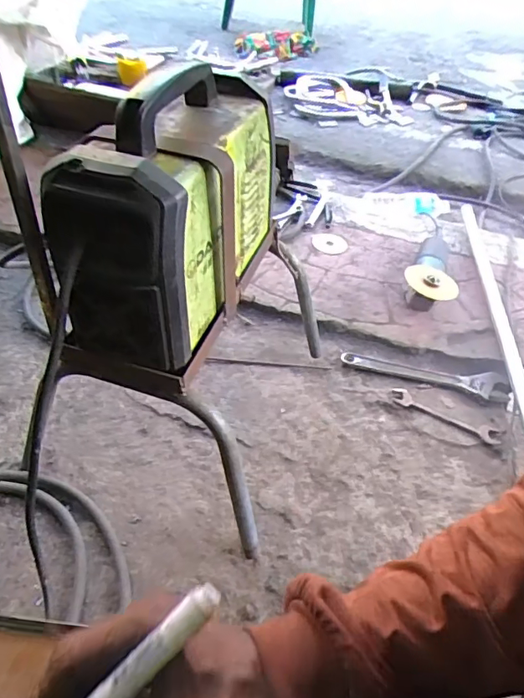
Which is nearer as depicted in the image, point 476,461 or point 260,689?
point 260,689

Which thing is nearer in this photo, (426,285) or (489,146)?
(426,285)

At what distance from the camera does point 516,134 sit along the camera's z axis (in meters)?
1.975

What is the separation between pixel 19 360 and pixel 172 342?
1.493ft

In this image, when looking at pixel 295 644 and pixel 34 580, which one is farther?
pixel 34 580

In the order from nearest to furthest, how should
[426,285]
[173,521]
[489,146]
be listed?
[173,521]
[426,285]
[489,146]

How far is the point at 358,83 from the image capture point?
2.070 m

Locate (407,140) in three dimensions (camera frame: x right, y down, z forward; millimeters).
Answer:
(503, -723, 1804)

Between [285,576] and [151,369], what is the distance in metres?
0.312

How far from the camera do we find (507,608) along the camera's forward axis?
0.954 feet

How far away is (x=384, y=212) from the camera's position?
4.188ft

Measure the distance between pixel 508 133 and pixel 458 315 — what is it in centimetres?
133.5

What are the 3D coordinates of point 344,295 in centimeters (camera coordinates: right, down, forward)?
(16.0, -10.5, 101.3)

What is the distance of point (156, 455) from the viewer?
0.739 m

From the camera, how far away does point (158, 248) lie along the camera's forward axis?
41.8 centimetres

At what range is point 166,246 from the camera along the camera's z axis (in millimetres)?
421

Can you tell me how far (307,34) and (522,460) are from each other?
2206 mm

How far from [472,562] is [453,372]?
0.643m

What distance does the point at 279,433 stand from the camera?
779mm

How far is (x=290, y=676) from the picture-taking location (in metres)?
0.273

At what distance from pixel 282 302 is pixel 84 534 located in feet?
1.712

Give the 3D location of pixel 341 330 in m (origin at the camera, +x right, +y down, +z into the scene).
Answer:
(0.144, -0.034, 0.950)

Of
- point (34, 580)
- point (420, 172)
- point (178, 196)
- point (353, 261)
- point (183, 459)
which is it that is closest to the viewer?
point (178, 196)
